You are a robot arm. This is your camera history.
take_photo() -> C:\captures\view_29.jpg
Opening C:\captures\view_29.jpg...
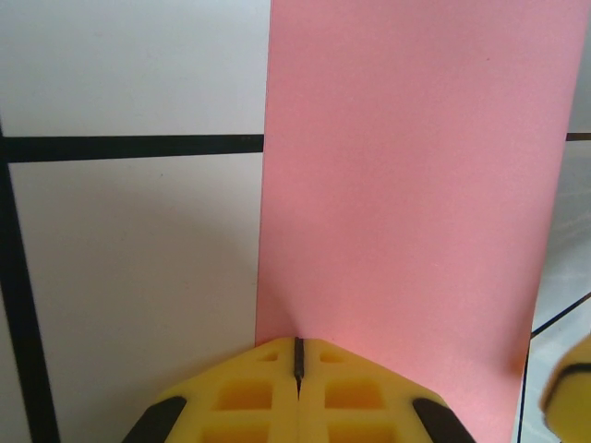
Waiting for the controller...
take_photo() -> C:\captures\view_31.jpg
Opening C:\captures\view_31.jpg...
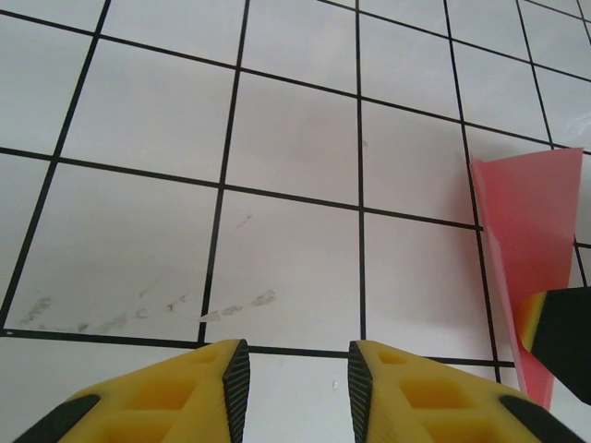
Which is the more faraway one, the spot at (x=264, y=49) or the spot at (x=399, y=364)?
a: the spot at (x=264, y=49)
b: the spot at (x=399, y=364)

a

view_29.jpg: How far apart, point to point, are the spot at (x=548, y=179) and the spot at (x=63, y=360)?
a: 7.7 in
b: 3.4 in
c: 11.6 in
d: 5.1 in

a

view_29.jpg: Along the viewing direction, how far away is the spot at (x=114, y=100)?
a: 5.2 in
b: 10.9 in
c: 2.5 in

c

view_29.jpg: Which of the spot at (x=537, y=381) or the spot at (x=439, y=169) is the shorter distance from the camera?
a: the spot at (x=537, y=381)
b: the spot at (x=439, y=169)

b

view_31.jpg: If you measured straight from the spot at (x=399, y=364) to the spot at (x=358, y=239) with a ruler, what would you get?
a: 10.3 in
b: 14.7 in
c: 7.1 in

c

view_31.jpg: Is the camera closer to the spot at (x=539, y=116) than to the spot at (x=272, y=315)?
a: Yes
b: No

b

